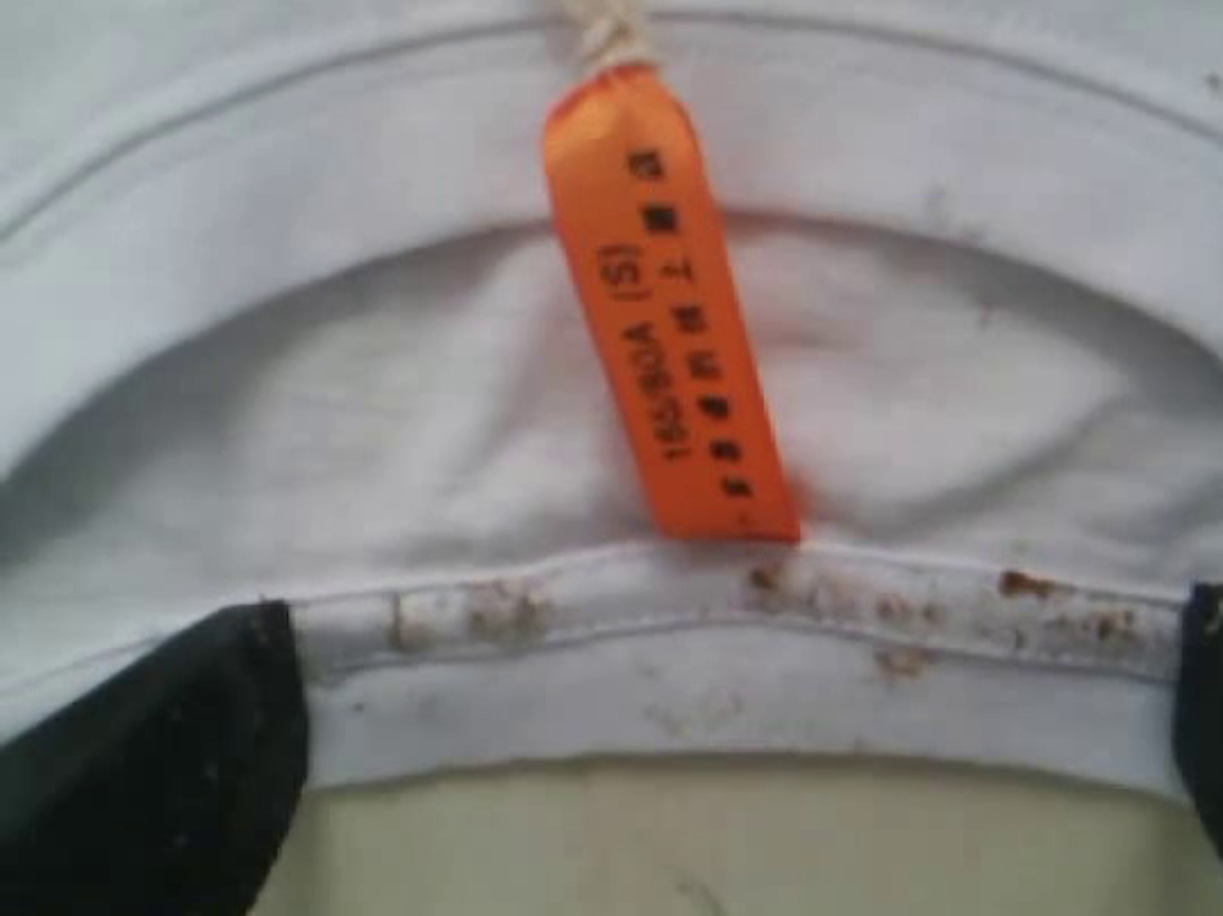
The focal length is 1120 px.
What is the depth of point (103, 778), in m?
0.086
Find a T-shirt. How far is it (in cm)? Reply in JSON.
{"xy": [1083, 167], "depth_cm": 10.5}
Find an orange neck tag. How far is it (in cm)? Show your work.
Position in the image: (639, 223)
Edges: (593, 334), (736, 295)
Size in pixels = √((736 - 593)² + (334 - 295)²) = 148 px
Actual size ≈ 1.3 cm
Distance = focal length × actual size / size in pixels = 1120 × 1.3 / 148 = 9.8 cm
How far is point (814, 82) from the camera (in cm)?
10.3
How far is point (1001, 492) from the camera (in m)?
0.115
